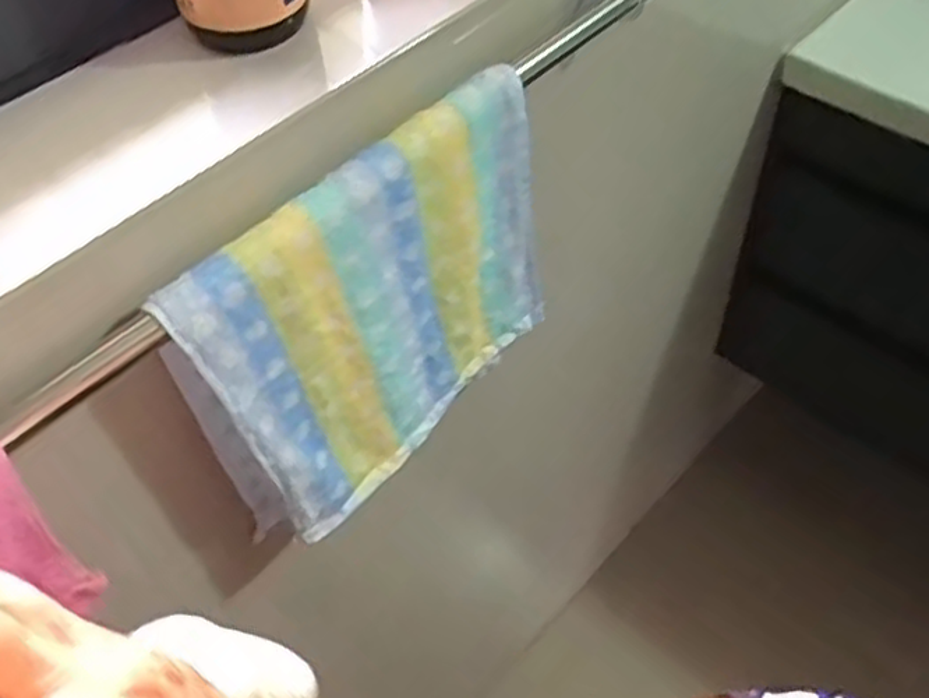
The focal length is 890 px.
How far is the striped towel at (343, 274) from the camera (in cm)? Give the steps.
Edges: (166, 331), (523, 85)
Physical size: about 26.0 cm
Apparent size = sqrt((523 - 166)^2 + (331 - 85)^2) = 434 px
Distance from the camera = focal length * physical size / apparent size = 890 * 26.0 / 434 = 53.3 cm
